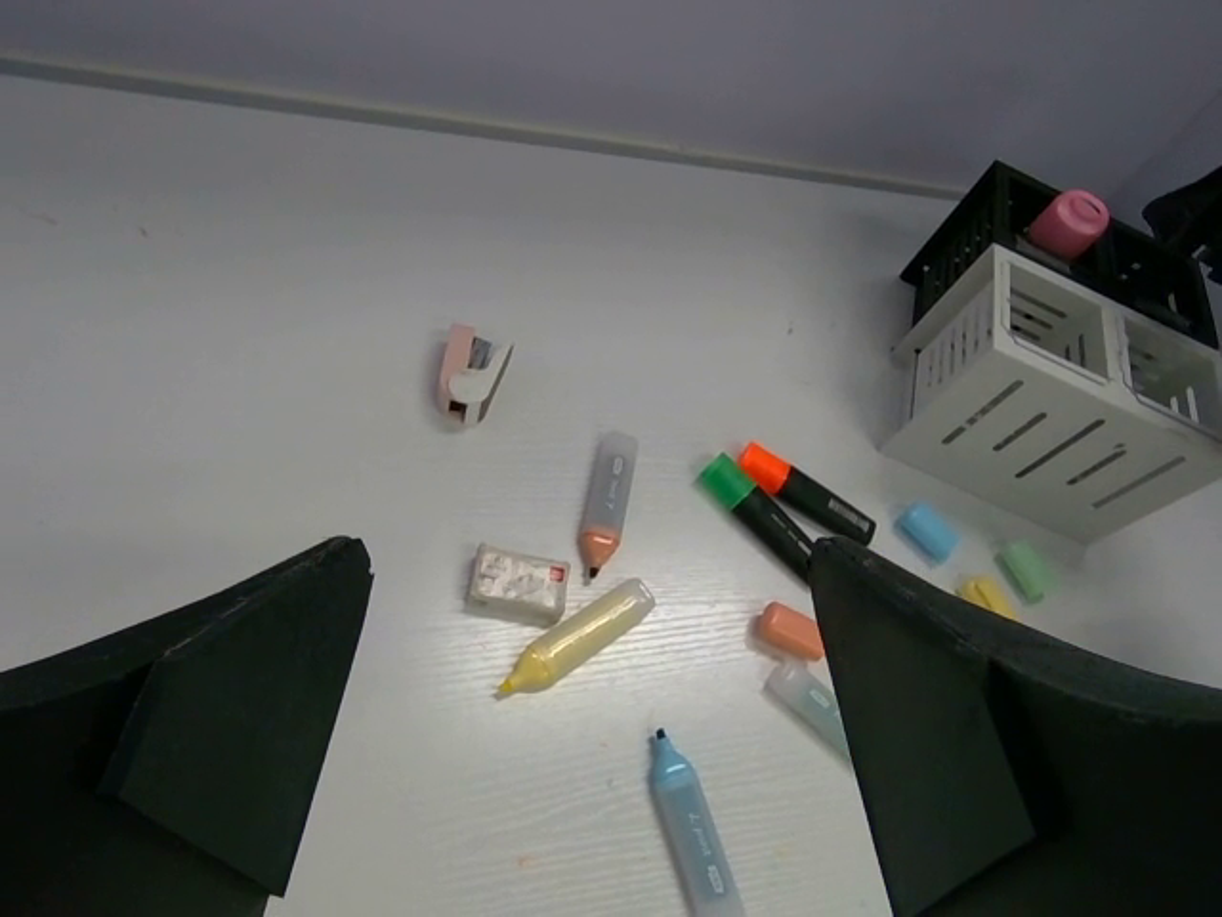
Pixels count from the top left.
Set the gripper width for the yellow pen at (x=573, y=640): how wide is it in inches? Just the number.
1
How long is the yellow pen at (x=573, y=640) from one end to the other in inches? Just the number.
4
